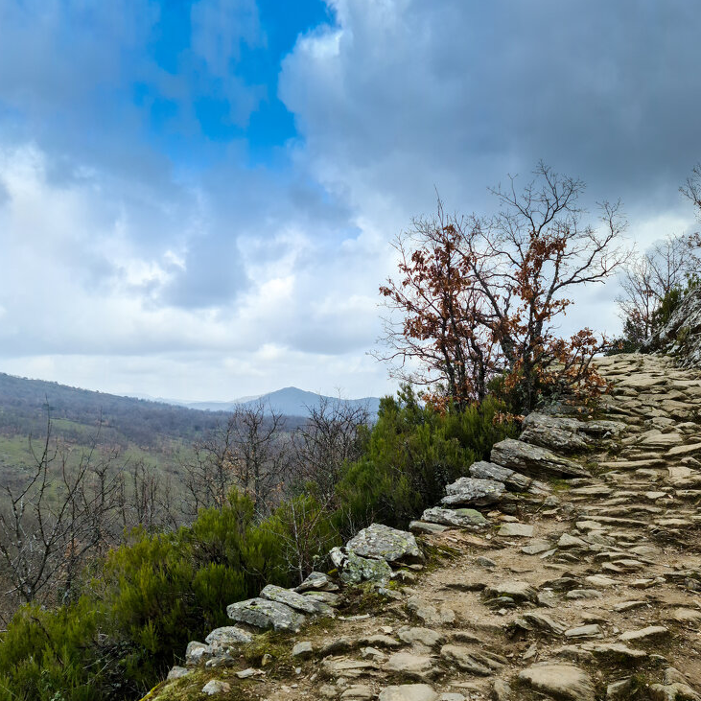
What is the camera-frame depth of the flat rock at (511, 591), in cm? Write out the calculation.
Edges: (488, 590), (536, 592)
True span across the view ≈ 35.6 cm
Span in the image = √((536 − 488)² + (592 − 590)²) = 48 px
Focal length ≈ 490 px
Depth = focal length × true span ÷ span in the image = 490 × 35.6 ÷ 48 = 363.4 cm
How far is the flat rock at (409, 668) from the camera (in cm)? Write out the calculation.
Edges: (387, 661), (443, 672)
True span across the view ≈ 32.2 cm
Span in the image = √((443 − 387)² + (672 − 661)²) = 57 px
Depth = focal length × true span ÷ span in the image = 490 × 32.2 ÷ 57 = 276.8 cm
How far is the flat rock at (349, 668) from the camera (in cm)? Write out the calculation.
Edges: (321, 667), (377, 668)
True span across the view ≈ 32.2 cm
Span in the image = √((377 − 321)² + (668 − 667)²) = 56 px
Depth = focal length × true span ÷ span in the image = 490 × 32.2 ÷ 56 = 281.8 cm
